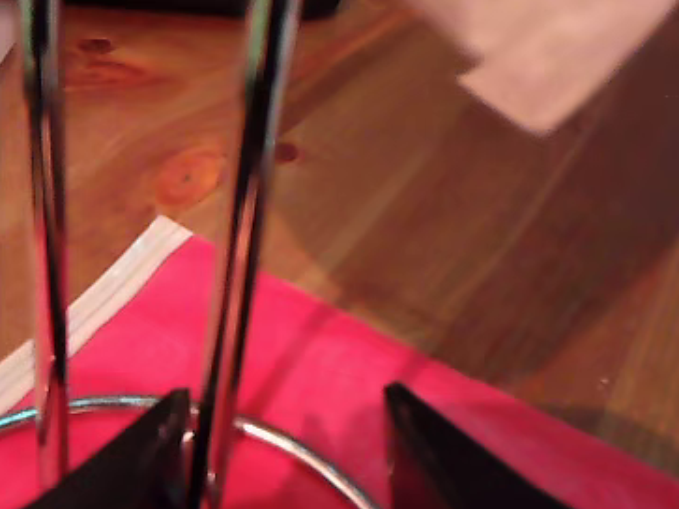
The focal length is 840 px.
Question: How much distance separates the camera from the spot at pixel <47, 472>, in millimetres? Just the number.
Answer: 191

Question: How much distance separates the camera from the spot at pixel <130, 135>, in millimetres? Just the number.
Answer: 308

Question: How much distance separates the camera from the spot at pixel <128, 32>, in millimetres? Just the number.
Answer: 370

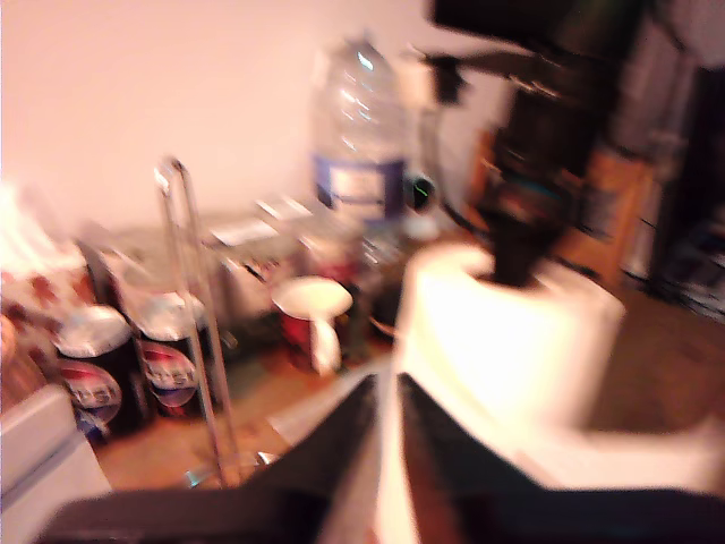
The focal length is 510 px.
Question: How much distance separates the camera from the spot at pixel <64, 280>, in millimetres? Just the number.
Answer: 558

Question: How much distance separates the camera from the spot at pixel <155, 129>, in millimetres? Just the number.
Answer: 662

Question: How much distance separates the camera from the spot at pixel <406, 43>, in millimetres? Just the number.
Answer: 868

